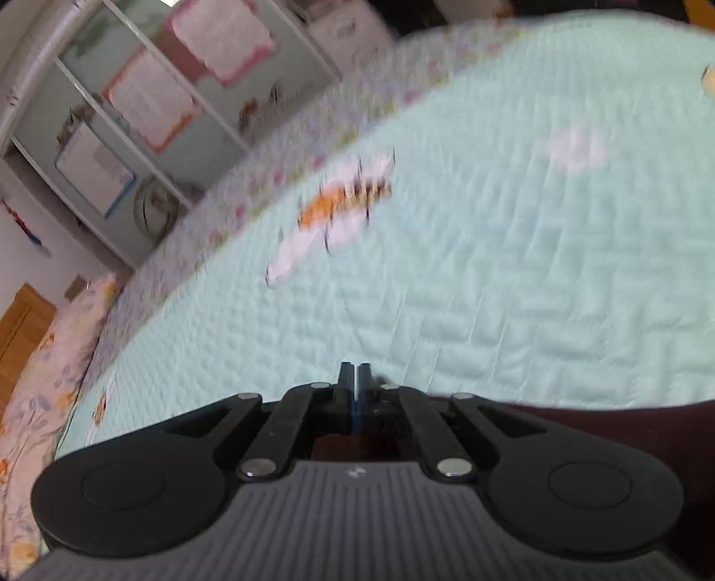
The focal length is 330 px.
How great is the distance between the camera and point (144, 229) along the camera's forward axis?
1.932 m

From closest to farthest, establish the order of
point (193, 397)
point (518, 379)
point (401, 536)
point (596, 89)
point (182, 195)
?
point (401, 536) → point (518, 379) → point (596, 89) → point (193, 397) → point (182, 195)

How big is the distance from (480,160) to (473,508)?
24.1cm

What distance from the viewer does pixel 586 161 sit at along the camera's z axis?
0.159 metres

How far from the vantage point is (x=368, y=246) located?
24.5 cm

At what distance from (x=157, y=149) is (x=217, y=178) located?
18.34 inches

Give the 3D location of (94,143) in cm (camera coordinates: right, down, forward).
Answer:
(-170.7, -95.8, 148.7)

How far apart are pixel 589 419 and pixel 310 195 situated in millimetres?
368

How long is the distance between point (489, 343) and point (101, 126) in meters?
2.388

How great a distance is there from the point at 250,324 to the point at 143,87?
2072mm

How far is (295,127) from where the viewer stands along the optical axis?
859 mm

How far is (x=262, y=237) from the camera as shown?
0.402m

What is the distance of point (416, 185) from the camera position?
26.0cm

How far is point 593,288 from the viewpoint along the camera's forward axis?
0.119 m

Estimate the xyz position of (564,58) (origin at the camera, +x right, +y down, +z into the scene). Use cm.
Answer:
(22.6, -25.4, 24.2)

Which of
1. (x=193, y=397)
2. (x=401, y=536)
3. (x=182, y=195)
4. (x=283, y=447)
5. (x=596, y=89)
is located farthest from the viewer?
(x=182, y=195)

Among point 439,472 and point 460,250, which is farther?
point 460,250

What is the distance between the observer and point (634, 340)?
0.094m

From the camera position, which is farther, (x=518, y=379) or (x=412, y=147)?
(x=412, y=147)

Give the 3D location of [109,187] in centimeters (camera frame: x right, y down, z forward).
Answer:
(-165.9, -69.6, 169.0)

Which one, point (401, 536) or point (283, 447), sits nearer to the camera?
point (401, 536)

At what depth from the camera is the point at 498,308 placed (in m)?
0.147

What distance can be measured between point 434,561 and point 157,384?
0.411 metres
